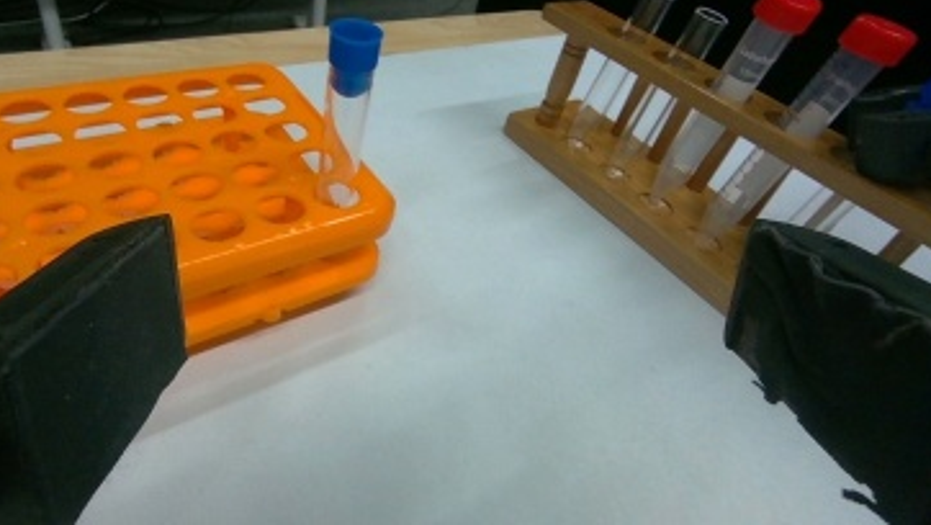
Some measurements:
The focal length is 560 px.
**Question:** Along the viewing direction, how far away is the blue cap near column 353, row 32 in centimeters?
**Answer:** 17.1

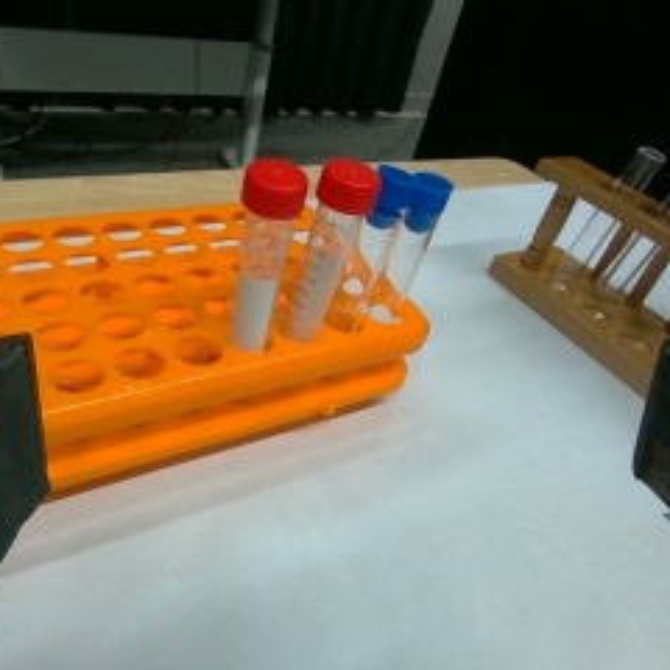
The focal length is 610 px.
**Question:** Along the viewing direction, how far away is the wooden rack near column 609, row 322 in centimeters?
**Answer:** 37.4

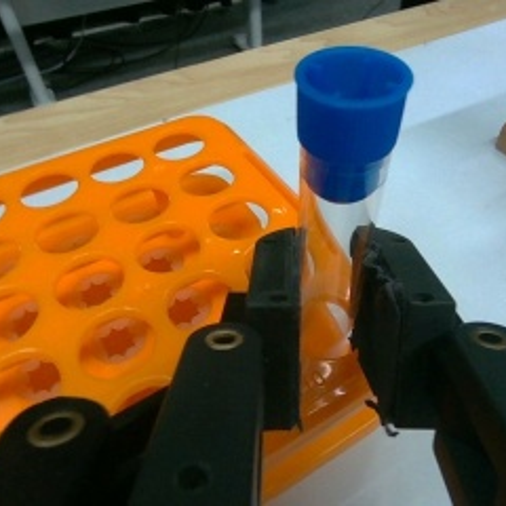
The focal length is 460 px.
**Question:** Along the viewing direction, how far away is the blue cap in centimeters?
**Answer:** 5.9

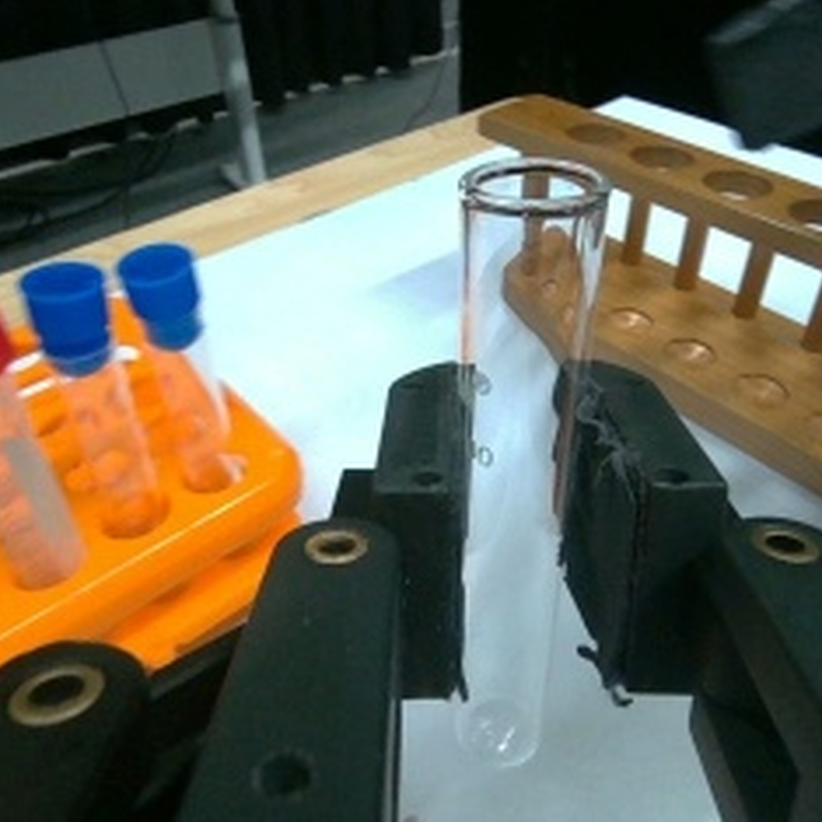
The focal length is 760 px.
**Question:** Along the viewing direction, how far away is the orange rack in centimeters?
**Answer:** 18.9

